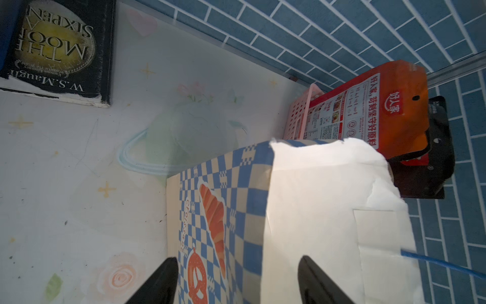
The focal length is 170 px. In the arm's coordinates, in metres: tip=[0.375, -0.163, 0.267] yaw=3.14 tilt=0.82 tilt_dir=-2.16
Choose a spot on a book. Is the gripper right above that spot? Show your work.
Book: at (58, 58)
Where the gripper would land: (209, 242)
Error right in the picture: about -0.166 m
Error up in the picture: about 0.220 m
Picture right, in the arm's axes = (cos(yaw), sin(yaw)) = (cos(3.14), sin(3.14)) = (-1.000, 0.002)
Picture up, in the arm's axes = (-sin(yaw), cos(yaw)) = (-0.002, -1.000)
Move = error right * picture right + error up * picture up = -0.166 * (-1.000, 0.002) + 0.220 * (-0.002, -1.000) = (0.166, -0.220) m
Goal = tip + move = (0.375, -0.163) + (0.166, -0.220) = (0.541, -0.383) m
Distance to move = sqrt(0.166^2 + (-0.220)^2) = 0.276 m
Lined up (within 0.02 m)? 0.276 >= 0.02, so no
